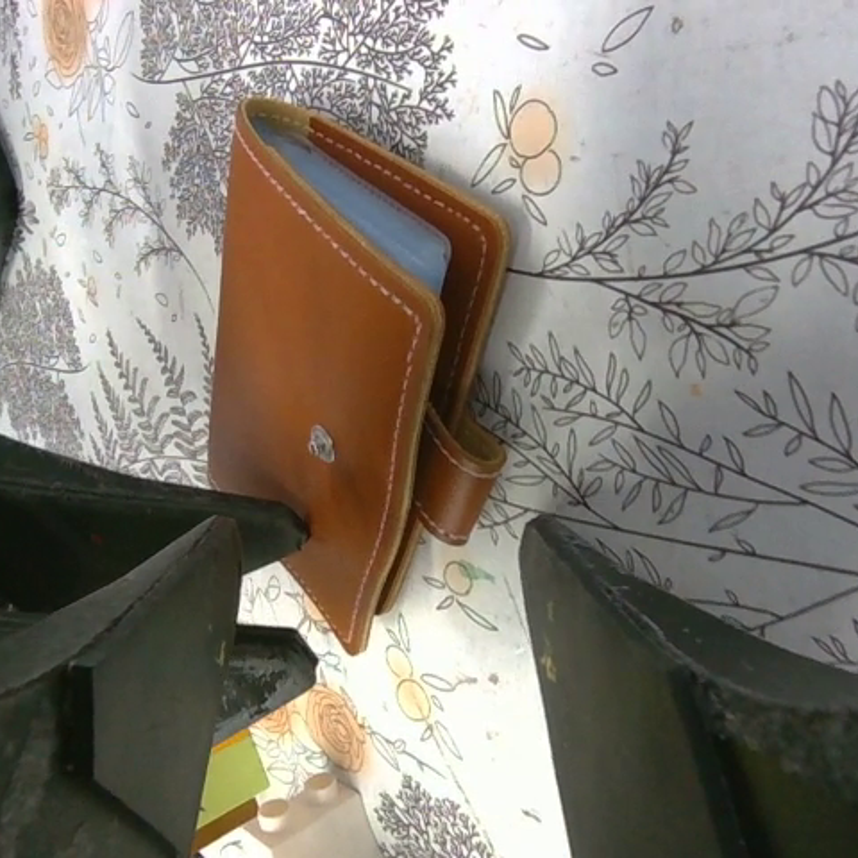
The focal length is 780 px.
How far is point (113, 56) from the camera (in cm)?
24.5
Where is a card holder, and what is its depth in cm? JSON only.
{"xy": [363, 251], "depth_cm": 12.8}
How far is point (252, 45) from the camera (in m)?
0.190
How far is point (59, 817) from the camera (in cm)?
6.7
